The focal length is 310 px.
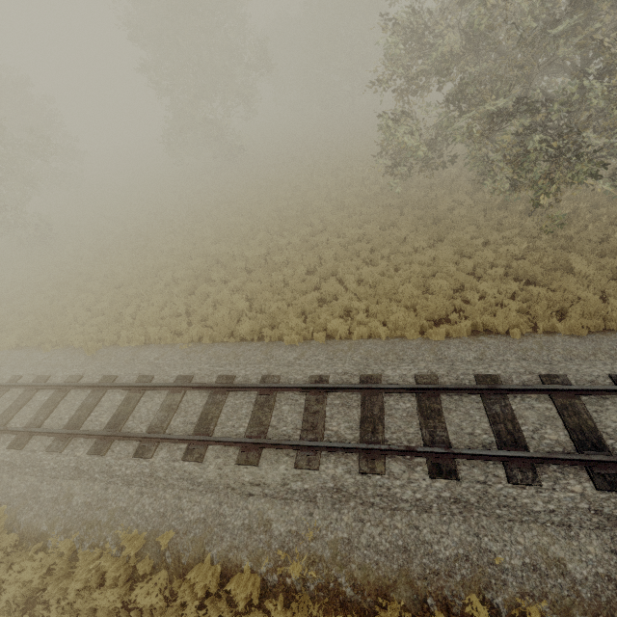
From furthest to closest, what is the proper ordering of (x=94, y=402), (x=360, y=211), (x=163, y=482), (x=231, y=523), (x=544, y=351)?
(x=360, y=211), (x=94, y=402), (x=544, y=351), (x=163, y=482), (x=231, y=523)

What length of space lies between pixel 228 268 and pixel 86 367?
666cm

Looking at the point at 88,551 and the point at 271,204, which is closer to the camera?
the point at 88,551

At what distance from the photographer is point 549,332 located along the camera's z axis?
29.0ft

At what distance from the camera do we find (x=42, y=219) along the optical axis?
21.1m

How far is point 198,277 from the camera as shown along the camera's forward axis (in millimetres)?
14281

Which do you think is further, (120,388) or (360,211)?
(360,211)

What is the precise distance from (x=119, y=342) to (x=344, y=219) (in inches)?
468

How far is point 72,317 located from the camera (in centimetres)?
1402

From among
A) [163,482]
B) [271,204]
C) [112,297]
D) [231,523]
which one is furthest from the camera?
[271,204]

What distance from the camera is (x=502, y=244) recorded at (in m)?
12.4

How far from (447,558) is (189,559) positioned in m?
4.87

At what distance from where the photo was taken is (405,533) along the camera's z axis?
18.5ft

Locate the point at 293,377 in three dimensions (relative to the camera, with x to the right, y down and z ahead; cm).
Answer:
(-42, 193, 866)

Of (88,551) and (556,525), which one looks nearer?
(556,525)

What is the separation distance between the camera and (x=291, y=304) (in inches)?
488

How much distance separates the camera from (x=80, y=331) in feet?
43.1

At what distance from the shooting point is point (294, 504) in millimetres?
6336

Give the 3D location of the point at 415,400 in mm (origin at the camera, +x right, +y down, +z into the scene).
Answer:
(2589, 2217, 7430)

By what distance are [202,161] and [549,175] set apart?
34.1m

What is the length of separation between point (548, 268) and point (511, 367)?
5422 mm
